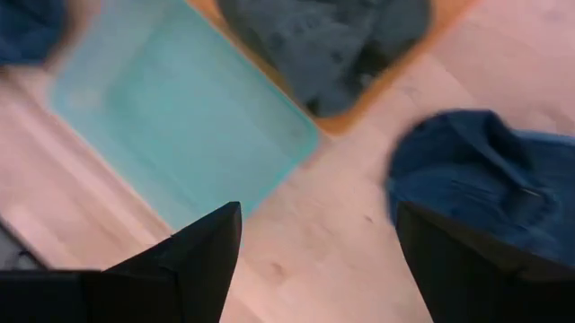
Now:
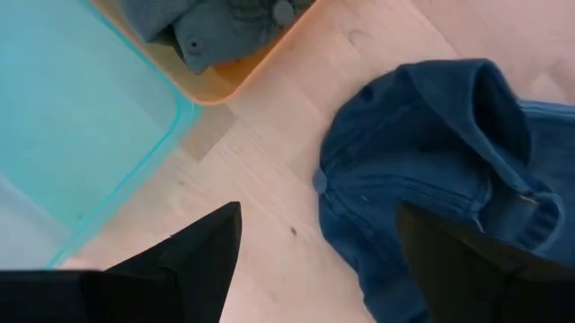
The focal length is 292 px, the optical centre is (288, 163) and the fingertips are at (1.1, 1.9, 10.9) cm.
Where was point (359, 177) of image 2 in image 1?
[416, 180]
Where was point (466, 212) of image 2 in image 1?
[490, 202]
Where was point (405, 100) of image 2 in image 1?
[445, 131]
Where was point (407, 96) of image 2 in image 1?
[446, 128]
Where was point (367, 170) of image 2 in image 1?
[422, 176]
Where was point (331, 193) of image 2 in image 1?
[397, 192]
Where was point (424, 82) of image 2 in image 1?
[456, 122]
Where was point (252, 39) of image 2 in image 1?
[353, 97]
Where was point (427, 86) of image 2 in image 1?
[458, 124]
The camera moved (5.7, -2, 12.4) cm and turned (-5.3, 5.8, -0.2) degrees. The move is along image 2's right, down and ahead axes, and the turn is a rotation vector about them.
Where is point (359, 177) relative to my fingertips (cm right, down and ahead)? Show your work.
In image 1: (416, 180)
Lens distortion: small
Without the rotation = (416, 180) rotated by (5.3, -5.8, 0.2) degrees = (382, 153)
Disparity in y = 153 - 177 = -24 px
Pixels from centre = 153 - 163 = -10 px
Depth = (focal length · move down - pixels from centre · move ahead) / disparity = (292 · (-2) - (-10) · 12.4) / (-24) = (-584 - (-124)) / (-24) = -460 / (-24) = 19.2 cm
Right of the camera = (x - centre x) · depth / focal length = (359 - 288) · 19.2 / 292 = 4.7 cm
Down from the camera = (y - centre y) · depth / focal length = (177 - 163) · 19.2 / 292 = 0.9 cm
From the fingertips = (right, down, depth) - fingertips = (4.7, 0.9, 19.2) - (1.1, 1.9, 10.9) = (3.6, -1.0, 8.3) cm
If I closed now, would that point be between the fingertips? no
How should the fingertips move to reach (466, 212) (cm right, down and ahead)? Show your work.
In image 1: (490, 202)
Lens distortion: small
Without the rotation = (490, 202) rotated by (5.3, -5.8, 0.2) degrees = (448, 174)
Disparity in y = 174 - 212 = -38 px
Pixels from centre = 174 - 163 = 11 px
Depth = (focal length · move down - pixels from centre · move ahead) / disparity = (292 · (-2) - 11 · 12.4) / (-38) = (-584 - 136.4) / (-38) = -720.4 / (-38) = 19.0 cm
Right of the camera ≈ 11.8 cm
Down from the camera ≈ 3.2 cm
From the fingertips = (right, down, depth) - fingertips = (11.8, 3.2, 19.0) - (1.1, 1.9, 10.9) = (10.7, 1.3, 8.1) cm
If I closed now, would that point be between the fingertips? no
